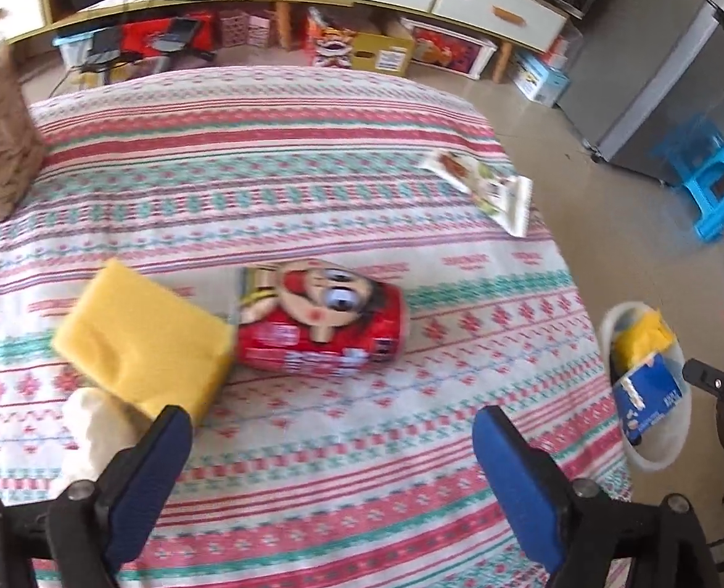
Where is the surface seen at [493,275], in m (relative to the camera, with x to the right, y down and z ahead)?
(0.099, -0.014, 0.275)

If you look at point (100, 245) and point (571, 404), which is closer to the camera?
point (100, 245)

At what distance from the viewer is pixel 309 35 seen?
2.739ft

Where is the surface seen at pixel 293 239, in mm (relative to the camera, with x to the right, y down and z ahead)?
(-44, -36, 243)

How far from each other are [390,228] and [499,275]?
0.09 m

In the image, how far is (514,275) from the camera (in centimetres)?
28.3

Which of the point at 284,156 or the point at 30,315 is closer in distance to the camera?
the point at 30,315

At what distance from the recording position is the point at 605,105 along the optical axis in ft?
3.31

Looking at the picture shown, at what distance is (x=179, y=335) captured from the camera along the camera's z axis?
165mm

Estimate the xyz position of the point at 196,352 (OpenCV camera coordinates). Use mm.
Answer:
(-78, 27, 165)

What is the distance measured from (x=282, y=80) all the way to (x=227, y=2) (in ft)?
2.53

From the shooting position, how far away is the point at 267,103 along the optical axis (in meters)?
0.30

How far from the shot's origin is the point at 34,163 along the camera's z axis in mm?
197

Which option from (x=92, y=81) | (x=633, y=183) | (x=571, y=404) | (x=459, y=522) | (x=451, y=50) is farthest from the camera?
(x=633, y=183)

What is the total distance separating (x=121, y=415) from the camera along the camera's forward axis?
0.15m

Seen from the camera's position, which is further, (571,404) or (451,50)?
(451,50)

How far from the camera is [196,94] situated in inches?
11.05

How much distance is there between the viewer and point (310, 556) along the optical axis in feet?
0.52

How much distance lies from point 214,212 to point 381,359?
146 mm

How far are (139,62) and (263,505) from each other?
0.99 metres

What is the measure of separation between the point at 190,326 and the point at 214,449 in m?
0.07

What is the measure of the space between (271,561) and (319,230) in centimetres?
20.3

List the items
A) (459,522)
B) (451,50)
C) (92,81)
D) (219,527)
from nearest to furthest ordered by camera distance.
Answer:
(219,527)
(459,522)
(92,81)
(451,50)
